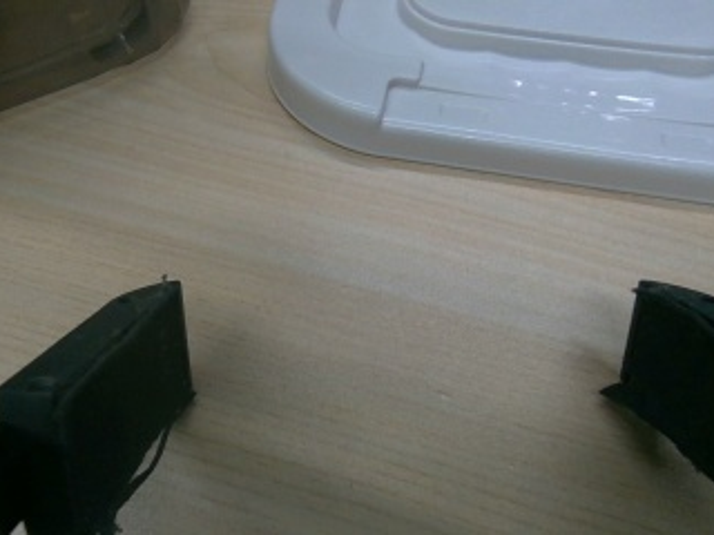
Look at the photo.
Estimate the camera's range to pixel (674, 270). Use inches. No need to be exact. 4 in
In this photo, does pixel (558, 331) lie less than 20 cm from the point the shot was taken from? yes
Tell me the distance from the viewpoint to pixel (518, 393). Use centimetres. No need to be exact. 10 cm
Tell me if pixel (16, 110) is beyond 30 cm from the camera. no
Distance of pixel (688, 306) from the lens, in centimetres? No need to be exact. 7 cm
